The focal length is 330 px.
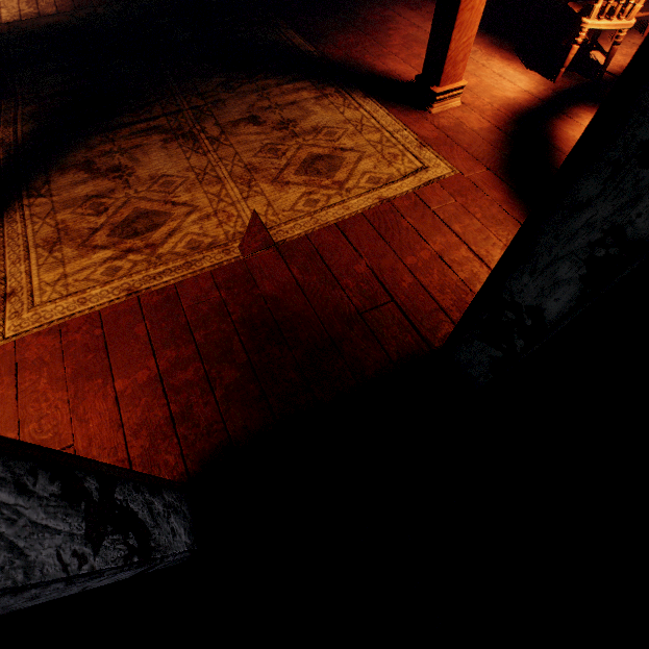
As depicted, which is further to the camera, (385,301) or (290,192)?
(290,192)

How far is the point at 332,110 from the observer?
10.8 ft

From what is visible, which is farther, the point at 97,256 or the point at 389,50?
the point at 389,50

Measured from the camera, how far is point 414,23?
14.6 ft

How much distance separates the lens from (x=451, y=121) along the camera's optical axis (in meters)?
3.24

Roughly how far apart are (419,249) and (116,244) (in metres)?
2.20

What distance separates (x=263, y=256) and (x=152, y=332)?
886mm

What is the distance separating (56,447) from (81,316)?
82 centimetres

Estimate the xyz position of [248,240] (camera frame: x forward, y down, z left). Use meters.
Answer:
(2.43, -0.62, 0.56)

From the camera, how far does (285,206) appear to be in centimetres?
261

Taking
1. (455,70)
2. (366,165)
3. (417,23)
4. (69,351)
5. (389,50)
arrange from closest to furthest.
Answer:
(69,351) → (366,165) → (455,70) → (389,50) → (417,23)

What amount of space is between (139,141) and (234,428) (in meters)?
2.86

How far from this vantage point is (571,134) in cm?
311

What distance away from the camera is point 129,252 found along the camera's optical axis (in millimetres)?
2370

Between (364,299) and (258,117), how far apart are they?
232 centimetres

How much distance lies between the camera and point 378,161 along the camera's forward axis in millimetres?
2891

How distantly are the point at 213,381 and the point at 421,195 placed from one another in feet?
7.00

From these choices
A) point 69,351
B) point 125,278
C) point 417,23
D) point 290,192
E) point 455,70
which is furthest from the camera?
point 417,23

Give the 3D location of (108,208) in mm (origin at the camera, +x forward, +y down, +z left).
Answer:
(2606, -912, 1700)

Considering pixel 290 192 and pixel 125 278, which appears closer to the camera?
pixel 125 278

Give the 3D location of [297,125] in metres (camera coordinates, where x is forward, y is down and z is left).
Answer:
(3.17, -1.90, 0.26)

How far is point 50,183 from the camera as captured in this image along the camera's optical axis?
2746 millimetres

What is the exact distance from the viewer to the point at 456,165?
114 inches
